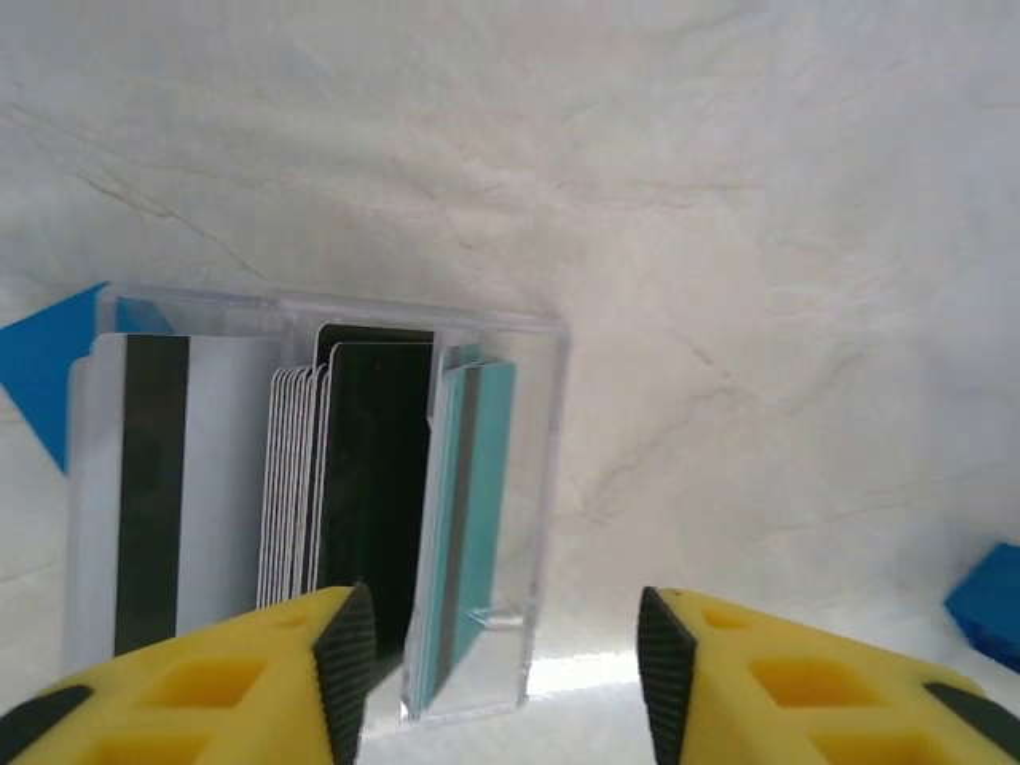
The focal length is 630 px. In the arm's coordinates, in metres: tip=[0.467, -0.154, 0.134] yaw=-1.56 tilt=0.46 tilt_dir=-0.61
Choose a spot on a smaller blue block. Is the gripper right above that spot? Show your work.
Smaller blue block: at (982, 606)
Going straight down, the gripper lands at: (438, 516)
Offset right in the picture ≈ 0.226 m
Offset up in the picture ≈ -0.070 m
Picture right, in the arm's axes = (cos(yaw), sin(yaw)) = (cos(-1.56), sin(-1.56)) = (0.011, -1.000)
Picture up, in the arm's axes = (-sin(yaw), cos(yaw)) = (1.000, 0.011)
Move = offset right × picture right + offset up × picture up = 0.226 × (0.011, -1.000) + (-0.070) × (1.000, 0.011) = (-0.068, -0.227) m
Goal = tip + move = (0.467, -0.154) + (-0.068, -0.227) = (0.399, -0.381) m
Length of the move = √((-0.068)² + (-0.227)²) = 0.237 m
Lined up (within 0.02 m)? 0.237 ≥ 0.02, so no
